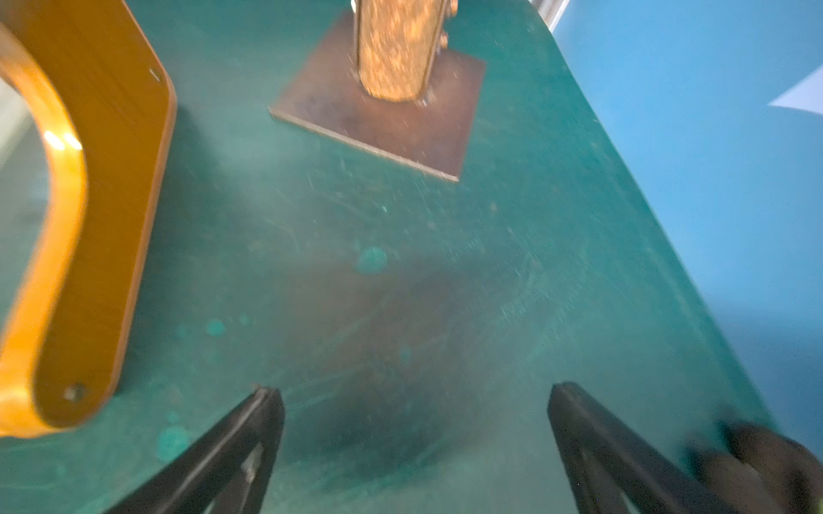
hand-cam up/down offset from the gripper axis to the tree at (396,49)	0.115 metres up.
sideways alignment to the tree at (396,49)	0.013 metres to the left.
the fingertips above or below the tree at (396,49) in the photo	Below.
